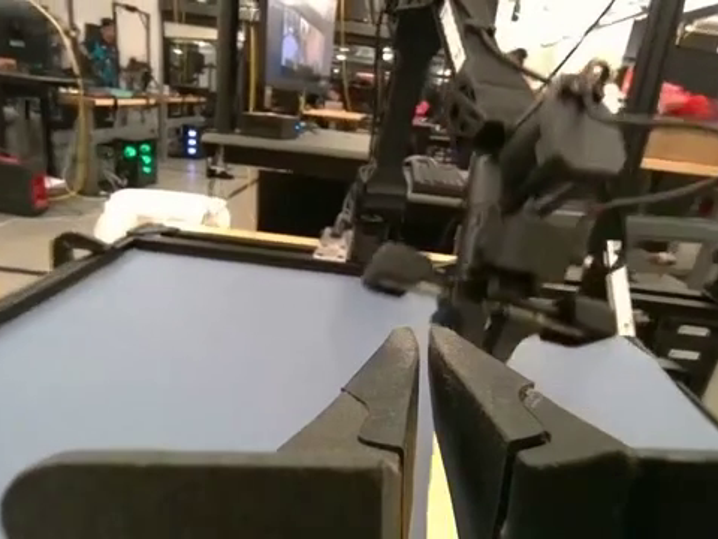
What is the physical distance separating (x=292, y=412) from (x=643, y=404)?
1.143 ft

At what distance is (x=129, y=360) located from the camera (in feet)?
1.52

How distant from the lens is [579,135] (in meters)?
0.31

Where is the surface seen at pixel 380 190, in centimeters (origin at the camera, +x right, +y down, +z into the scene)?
(3.2, -11.4, 70.5)

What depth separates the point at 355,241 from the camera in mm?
752

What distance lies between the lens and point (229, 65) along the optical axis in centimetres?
110.3

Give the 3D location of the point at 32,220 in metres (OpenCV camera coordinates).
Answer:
(-2.239, -0.333, 3.379)

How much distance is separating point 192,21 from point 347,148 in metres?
4.21

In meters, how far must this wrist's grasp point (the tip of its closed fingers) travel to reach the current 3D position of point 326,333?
0.45

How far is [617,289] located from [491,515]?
696mm

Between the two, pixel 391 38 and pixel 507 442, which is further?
pixel 391 38

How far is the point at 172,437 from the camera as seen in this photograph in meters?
0.37

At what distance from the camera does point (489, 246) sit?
34.0 centimetres

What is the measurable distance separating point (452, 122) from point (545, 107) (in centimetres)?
9.2

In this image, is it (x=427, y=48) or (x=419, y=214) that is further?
(x=419, y=214)

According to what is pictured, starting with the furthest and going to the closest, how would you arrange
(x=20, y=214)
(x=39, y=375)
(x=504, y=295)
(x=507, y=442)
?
(x=20, y=214) → (x=39, y=375) → (x=504, y=295) → (x=507, y=442)

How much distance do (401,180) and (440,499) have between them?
46.7cm

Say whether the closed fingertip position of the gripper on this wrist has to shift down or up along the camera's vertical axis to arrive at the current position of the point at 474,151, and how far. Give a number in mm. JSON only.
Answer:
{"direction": "up", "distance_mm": 112}

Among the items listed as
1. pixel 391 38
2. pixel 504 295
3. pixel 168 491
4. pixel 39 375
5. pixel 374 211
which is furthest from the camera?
pixel 374 211

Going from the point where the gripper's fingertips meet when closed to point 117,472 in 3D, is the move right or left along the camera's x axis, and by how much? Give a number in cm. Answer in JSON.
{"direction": "left", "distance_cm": 3.2}

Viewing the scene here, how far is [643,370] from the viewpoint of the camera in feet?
1.78

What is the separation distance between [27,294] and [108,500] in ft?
2.03

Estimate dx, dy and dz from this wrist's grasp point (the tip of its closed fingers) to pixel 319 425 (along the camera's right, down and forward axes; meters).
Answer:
(-0.019, 0.000, -0.045)

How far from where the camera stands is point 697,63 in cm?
248.3

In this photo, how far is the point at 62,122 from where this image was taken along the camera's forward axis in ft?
11.96

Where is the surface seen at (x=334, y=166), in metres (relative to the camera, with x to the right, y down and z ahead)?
(-0.053, -0.224, 1.067)

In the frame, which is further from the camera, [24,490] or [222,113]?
[222,113]
